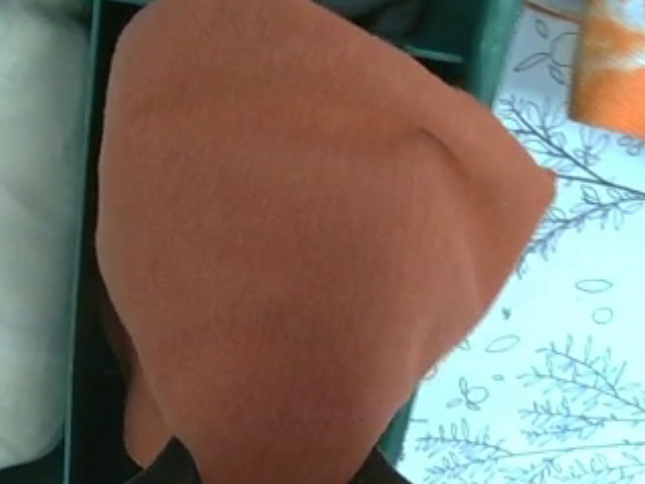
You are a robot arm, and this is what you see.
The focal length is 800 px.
How far off is the floral desk at <603, 414> from whoever took this picture? (Unit: cm) Format: JSON
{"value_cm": 25.9}

Need depth of the underwear at <302, 274> from the camera. (Unit: cm) Format: JSON
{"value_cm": 10.3}

Range to the spot at <403, 316>? (Unit: cm) Format: JSON
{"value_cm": 10.5}

Need to know how much deeper the spot at <63, 408> is than the spot at <308, 460>. (Unit: cm) Format: JSON
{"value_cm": 7.2}

How far away does the spot at <635, 106> sit from the point where this was shot? (Unit: cm) Format: JSON
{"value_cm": 16.1}

Estimate the real-world distance between the spot at <63, 408> and the underwear at <302, 274>. (Unit: cm) Format: JSON
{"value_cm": 9.6}

Guess how far the spot at <324, 31> is from the lens. (Unit: cm) Format: JSON
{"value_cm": 10.9}

Checking: how far is the floral desk at <603, 414> from the spot at <587, 77>? (Unit: cm) Format: JSON
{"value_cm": 13.6}

